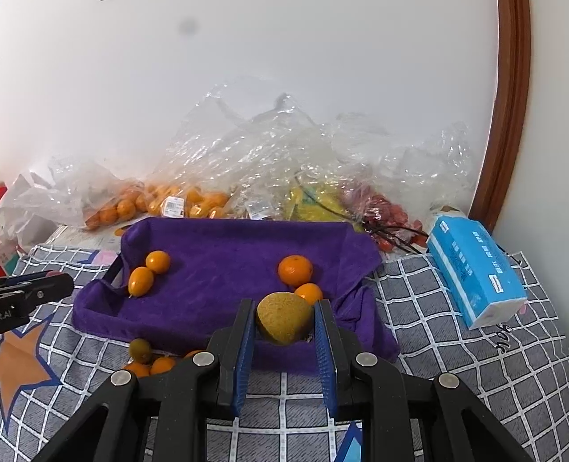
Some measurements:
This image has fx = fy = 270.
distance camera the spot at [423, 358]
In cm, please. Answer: The spot at [423, 358] sits about 23.9 centimetres away.
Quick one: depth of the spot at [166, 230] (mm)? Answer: Close to 409 millimetres.
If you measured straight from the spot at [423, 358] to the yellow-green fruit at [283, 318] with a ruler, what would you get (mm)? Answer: Somewhere around 220 millimetres.
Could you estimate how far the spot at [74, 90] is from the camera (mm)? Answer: Approximately 418 millimetres.
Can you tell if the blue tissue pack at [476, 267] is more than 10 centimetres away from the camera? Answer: yes
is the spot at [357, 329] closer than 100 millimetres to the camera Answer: no
